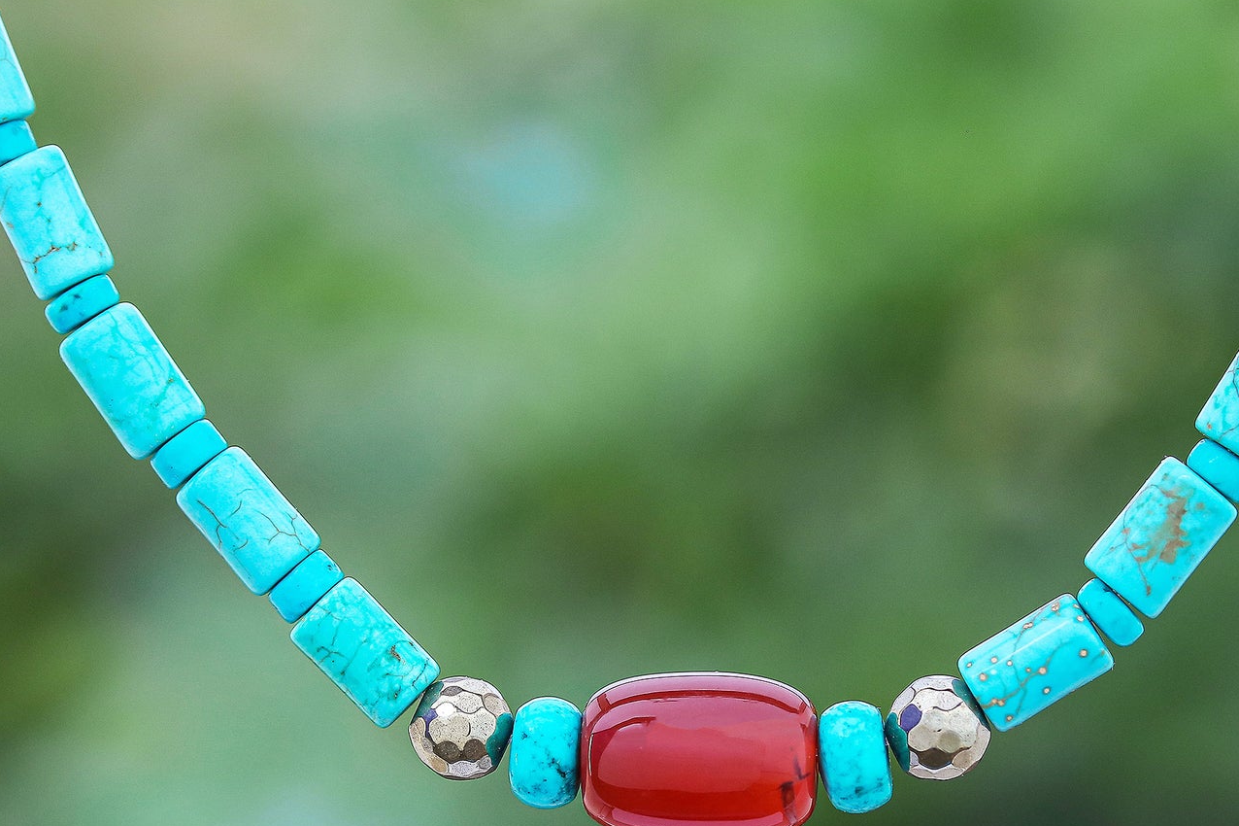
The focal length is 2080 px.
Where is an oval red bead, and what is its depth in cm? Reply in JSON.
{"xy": [699, 758], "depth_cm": 15.5}
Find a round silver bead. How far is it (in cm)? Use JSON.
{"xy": [936, 729], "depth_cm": 16.0}
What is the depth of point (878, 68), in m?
0.20
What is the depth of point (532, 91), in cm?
19.4
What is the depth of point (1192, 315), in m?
0.20
